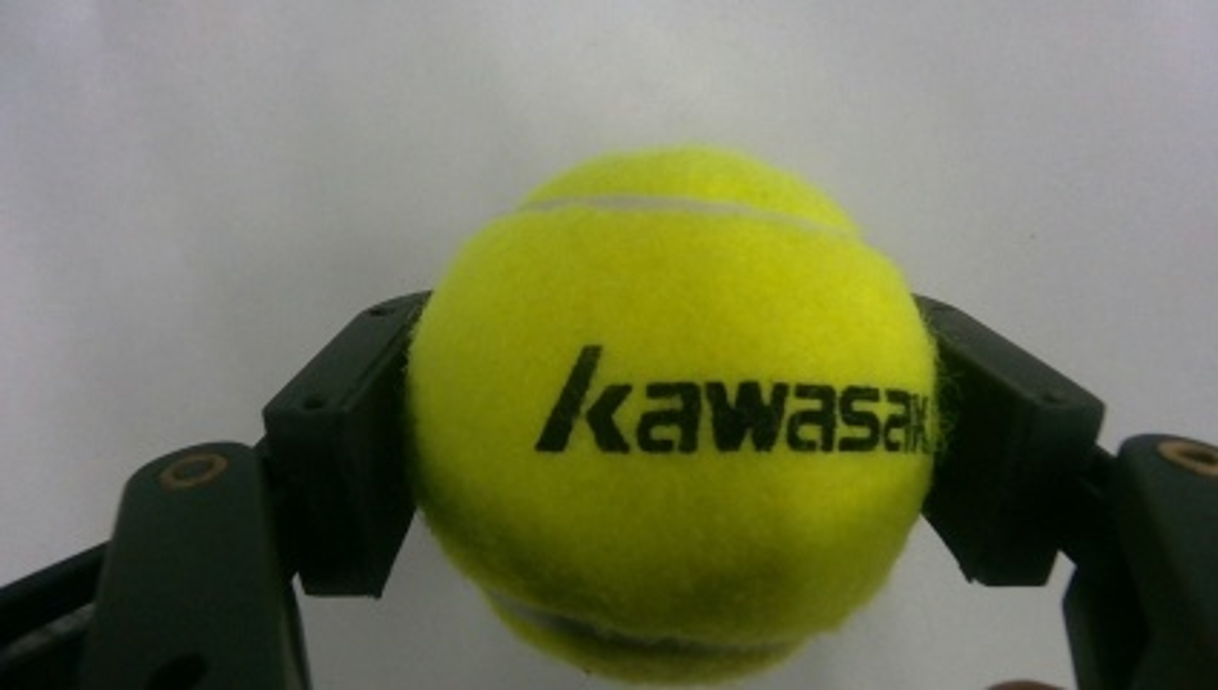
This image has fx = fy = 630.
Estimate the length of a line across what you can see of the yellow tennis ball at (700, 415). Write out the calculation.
Real span ≈ 6.2 cm
Opposite edges: (412, 415), (935, 415)
Apparent span = 935 - 412 = 523 px
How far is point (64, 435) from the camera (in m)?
0.116
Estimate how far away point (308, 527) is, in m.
0.071
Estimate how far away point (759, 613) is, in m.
0.064
